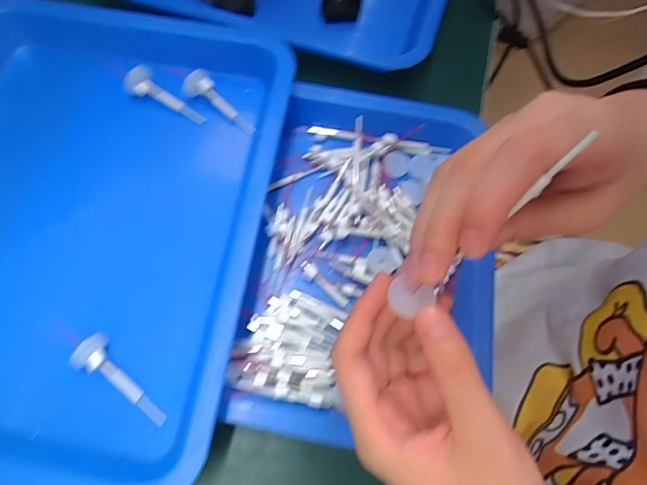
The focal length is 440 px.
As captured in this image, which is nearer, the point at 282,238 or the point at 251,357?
the point at 251,357

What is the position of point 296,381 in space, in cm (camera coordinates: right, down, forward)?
(-1.8, 9.1, 29.1)

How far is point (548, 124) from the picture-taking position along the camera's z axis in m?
0.172

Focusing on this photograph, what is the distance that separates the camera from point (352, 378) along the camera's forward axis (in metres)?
0.198

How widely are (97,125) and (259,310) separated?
19.3cm

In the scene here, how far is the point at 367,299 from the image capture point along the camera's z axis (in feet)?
0.666

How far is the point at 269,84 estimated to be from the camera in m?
0.352

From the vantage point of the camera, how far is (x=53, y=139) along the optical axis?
1.070ft

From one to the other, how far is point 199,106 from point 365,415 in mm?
258

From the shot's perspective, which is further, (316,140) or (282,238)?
(316,140)

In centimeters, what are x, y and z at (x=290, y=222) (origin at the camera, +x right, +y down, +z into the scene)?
(-2.6, -1.6, 34.2)

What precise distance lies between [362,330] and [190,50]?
26.8 centimetres

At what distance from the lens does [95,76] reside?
333mm

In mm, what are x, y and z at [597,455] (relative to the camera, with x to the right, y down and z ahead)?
(178, 139, 305)

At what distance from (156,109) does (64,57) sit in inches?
3.30

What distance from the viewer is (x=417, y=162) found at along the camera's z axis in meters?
0.376

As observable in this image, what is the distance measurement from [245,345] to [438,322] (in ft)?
0.523

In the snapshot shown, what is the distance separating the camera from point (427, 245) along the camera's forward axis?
18.7cm

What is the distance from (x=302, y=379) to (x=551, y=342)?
24.5 centimetres

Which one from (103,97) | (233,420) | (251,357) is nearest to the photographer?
(233,420)

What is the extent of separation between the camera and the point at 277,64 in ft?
1.128

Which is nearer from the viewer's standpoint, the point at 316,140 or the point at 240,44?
the point at 240,44

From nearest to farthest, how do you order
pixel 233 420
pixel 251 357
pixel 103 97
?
1. pixel 233 420
2. pixel 251 357
3. pixel 103 97
